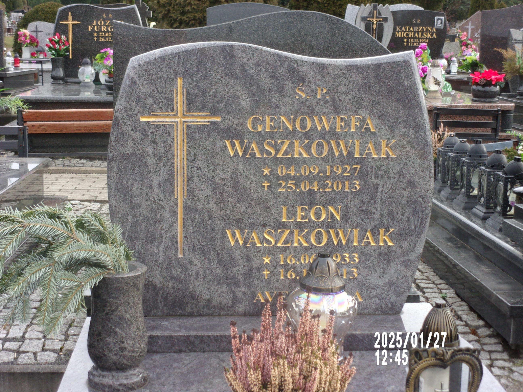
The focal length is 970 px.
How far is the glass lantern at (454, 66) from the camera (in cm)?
1218.2
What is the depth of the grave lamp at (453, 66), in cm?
1218.2
